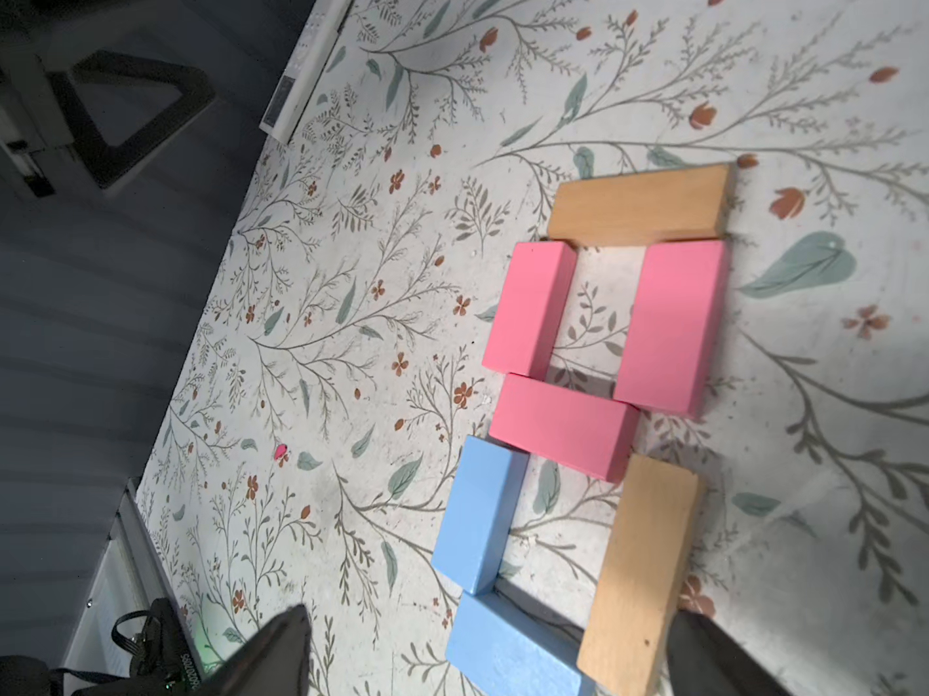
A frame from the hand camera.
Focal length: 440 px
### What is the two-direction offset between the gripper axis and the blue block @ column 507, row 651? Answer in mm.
right 4 mm / down 79 mm

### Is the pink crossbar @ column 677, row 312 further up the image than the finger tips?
yes

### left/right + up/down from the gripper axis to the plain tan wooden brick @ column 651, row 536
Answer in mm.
right 54 mm / down 24 mm

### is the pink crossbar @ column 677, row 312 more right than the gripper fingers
yes

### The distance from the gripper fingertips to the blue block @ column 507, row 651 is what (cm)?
about 9.5 cm

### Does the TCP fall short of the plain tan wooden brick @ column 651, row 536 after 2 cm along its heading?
yes

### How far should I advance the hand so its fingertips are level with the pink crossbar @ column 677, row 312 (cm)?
about 9.5 cm

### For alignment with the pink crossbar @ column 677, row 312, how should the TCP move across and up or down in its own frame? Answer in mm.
right 66 mm / up 38 mm

